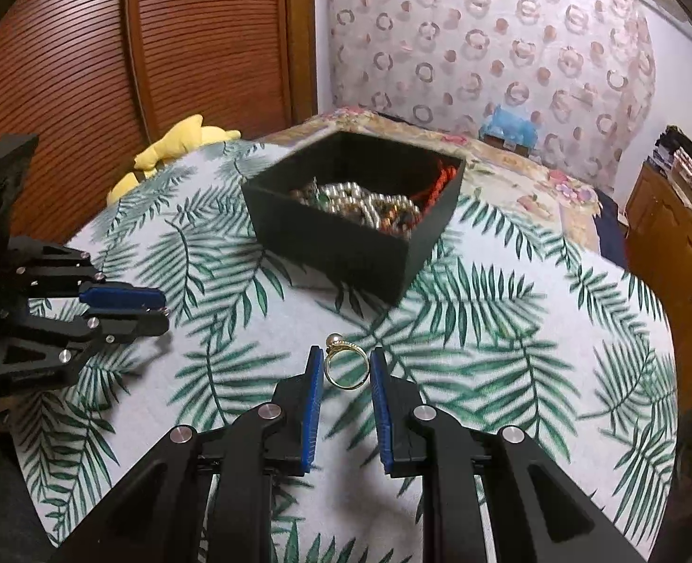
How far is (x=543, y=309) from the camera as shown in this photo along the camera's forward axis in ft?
0.581

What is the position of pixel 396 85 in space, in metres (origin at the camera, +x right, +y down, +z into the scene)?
(0.361, -1.397, 1.705)

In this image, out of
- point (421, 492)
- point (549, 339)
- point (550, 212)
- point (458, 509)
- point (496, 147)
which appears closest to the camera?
point (458, 509)

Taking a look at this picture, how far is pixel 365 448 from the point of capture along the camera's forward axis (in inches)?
4.99

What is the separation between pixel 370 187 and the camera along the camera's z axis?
0.896 ft

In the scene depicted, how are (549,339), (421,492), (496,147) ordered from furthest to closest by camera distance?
(496,147)
(549,339)
(421,492)

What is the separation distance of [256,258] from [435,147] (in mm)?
1115

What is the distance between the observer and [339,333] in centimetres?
17.3

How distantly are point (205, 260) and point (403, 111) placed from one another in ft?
6.842

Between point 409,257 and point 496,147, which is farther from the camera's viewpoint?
point 496,147

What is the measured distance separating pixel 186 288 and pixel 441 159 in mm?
231

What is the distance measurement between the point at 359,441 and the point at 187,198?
0.310 metres

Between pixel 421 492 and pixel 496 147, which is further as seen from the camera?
pixel 496 147

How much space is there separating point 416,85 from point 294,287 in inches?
80.92

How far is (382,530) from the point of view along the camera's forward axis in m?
0.097

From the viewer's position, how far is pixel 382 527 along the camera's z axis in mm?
98

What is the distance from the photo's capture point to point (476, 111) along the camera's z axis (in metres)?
1.556

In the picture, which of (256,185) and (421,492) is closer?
(421,492)

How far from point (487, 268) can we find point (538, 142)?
1.909m

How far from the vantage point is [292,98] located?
1209 millimetres

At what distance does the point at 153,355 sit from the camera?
16.1cm

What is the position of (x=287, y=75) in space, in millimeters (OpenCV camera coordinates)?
(-277, -970, 1100)

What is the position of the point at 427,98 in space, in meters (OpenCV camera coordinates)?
(0.564, -1.268, 1.674)
